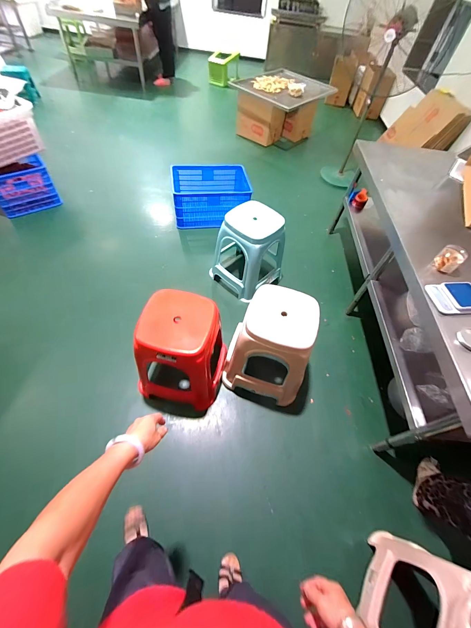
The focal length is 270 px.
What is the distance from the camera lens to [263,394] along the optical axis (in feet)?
4.342

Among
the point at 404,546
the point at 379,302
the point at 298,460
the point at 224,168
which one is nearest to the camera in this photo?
the point at 404,546

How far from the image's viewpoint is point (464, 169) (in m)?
1.492

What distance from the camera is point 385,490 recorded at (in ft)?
3.869

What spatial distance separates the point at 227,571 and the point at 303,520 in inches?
13.55

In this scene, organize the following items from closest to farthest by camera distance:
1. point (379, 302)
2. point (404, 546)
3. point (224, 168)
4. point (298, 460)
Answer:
point (404, 546), point (298, 460), point (379, 302), point (224, 168)

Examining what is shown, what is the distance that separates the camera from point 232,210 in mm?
1510

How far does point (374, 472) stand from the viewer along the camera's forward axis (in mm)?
1211

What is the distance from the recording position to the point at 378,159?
158.6 cm

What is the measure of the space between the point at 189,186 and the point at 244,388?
1623mm

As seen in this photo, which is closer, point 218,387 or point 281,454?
point 281,454

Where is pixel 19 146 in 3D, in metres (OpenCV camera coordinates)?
(-1.483, -1.148, 1.831)

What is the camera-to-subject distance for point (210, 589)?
1015 mm

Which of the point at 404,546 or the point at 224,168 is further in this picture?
the point at 224,168

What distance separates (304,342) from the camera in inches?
40.81

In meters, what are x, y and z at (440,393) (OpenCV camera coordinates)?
(0.812, 0.314, 1.055)

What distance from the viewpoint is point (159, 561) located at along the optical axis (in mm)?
643

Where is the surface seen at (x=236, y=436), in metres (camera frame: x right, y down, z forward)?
(0.006, 0.586, 1.275)

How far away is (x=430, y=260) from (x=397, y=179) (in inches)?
27.36

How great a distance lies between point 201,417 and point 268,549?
1.897ft

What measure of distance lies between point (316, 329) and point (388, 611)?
109.1 centimetres

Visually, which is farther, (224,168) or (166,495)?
(224,168)

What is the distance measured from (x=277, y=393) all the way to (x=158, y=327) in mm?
653
